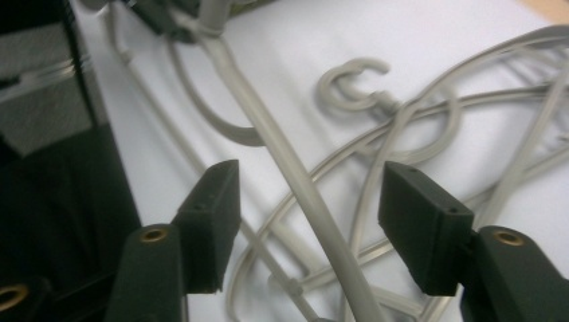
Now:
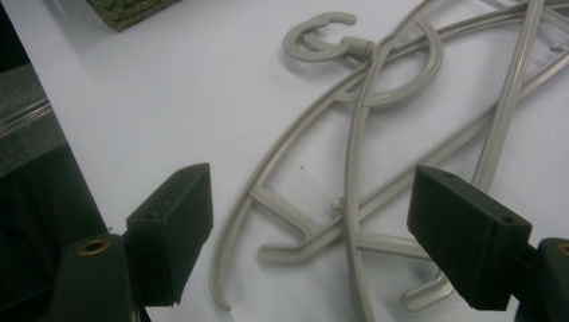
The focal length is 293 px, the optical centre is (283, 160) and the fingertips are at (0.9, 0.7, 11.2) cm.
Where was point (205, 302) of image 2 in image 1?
[220, 313]
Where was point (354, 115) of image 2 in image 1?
[371, 167]
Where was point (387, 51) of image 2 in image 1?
[411, 112]
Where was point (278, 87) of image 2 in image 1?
[307, 127]
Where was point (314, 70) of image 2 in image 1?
[343, 116]
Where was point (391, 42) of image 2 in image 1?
[416, 104]
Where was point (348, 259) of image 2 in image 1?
[342, 295]
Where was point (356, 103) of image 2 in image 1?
[375, 157]
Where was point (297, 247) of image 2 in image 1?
[300, 281]
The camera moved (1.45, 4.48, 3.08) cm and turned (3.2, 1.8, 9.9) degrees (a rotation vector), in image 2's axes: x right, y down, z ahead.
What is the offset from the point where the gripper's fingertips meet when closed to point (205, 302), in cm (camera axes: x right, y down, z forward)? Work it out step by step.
Match in image 1: (220, 313)
Lens distortion: small
Without the rotation = (220, 313) rotated by (-3.2, -1.8, -9.9) degrees = (238, 345)
Shift in y = 345 - 302 = 43 px
Pixels from centre = 345 - 160 = 185 px
Depth = (focal length · move down - pixels from centre · move ahead) / shift = (293 · 4.48 - 185 · 3.08) / 43 = (1312.64 - 569.8) / 43 = 742.84 / 43 = 17.3 cm
Right of the camera = (x - centre x) · depth / focal length = (205 - 283) · 17.3 / 293 = -4.6 cm
Down from the camera = (y - centre y) · depth / focal length = (302 - 160) · 17.3 / 293 = 8.4 cm
From the fingertips = (right, down, depth) - fingertips = (-4.6, 8.4, 17.3) - (0.9, 0.7, 11.2) = (-5.5, 7.7, 6.1) cm
Would the fingertips close on that exact spot? no
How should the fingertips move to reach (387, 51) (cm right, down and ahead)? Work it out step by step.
Match in image 1: (411, 112)
Lens distortion: small
Without the rotation = (411, 112) rotated by (-3.2, -1.8, -9.9) degrees = (391, 109)
Shift in y = 109 - 51 = 58 px
Pixels from centre = 109 - 160 = -51 px
Depth = (focal length · move down - pixels from centre · move ahead) / shift = (293 · 4.48 - (-51) · 3.08) / 58 = (1312.64 - (-157.08)) / 58 = 1469.72 / 58 = 25.3 cm
Right of the camera = (x - centre x) · depth / focal length = (387 - 283) · 25.3 / 293 = 9.0 cm
Down from the camera = (y - centre y) · depth / focal length = (51 - 160) · 25.3 / 293 = -9.4 cm
From the fingertips = (right, down, depth) - fingertips = (9.0, -9.4, 25.3) - (0.9, 0.7, 11.2) = (8.1, -10.1, 14.1) cm
Would the fingertips close on that exact spot? no
